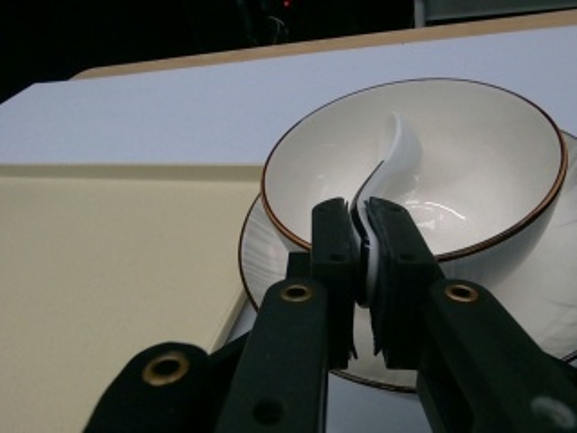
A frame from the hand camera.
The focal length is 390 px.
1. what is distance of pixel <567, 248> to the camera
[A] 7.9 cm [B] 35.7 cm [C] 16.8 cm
C
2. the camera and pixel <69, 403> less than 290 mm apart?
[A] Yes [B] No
A
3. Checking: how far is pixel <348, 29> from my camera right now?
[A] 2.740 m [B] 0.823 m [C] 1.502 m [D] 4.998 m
C
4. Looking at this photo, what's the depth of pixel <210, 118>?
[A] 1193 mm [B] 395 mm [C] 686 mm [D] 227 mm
B
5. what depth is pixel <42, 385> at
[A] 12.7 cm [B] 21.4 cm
B
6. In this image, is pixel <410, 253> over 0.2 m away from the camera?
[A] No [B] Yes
A
